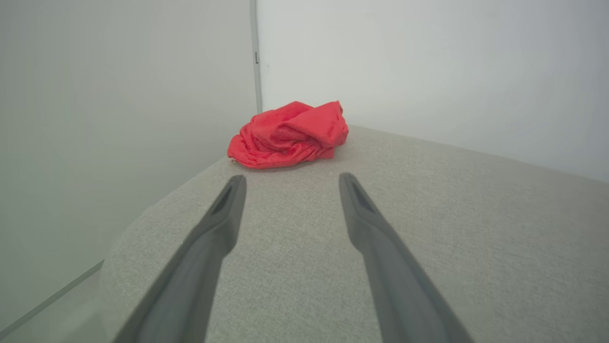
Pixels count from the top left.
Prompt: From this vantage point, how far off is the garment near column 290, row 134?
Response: 0.354 m

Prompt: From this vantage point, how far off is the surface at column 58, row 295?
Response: 0.451 m

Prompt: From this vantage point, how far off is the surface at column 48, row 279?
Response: 0.430 m

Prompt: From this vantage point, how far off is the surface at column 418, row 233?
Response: 0.259 m

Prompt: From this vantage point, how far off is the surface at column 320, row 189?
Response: 0.326 m

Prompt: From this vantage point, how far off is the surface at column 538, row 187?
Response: 0.333 m

